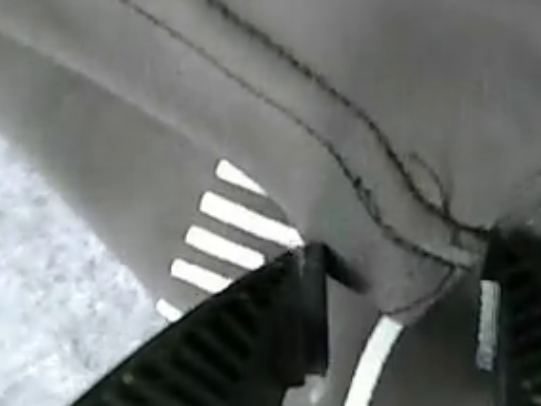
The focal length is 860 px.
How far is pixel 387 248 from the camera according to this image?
13.3 cm

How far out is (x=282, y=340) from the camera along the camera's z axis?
0.387ft

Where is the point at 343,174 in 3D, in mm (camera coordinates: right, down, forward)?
(11, -4, 130)

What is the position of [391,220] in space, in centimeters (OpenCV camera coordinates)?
(1.8, 0.3, 13.1)

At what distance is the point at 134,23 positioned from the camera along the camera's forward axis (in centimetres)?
13.0

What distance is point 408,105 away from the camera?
126mm

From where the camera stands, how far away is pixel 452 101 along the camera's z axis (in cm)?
12.5

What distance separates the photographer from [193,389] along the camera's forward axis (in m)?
0.101

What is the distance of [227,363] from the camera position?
105 mm

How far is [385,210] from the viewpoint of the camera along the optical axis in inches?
5.16

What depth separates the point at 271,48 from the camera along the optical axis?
0.416 ft
